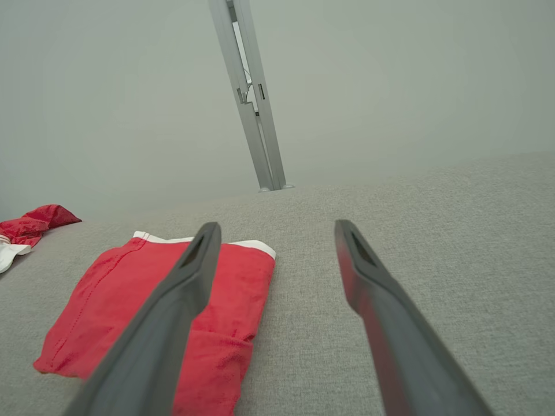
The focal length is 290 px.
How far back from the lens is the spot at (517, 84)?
Around 0.615 m.
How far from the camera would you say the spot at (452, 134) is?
Around 0.682 m.
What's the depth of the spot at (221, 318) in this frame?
Around 0.203 m.
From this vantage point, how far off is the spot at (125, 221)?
Around 0.480 m.
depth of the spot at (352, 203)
Around 0.377 m.
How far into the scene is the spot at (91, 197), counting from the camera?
Around 0.866 m.
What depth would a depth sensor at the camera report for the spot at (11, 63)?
Around 0.679 m.
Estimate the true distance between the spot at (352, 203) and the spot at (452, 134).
Around 0.471 m.
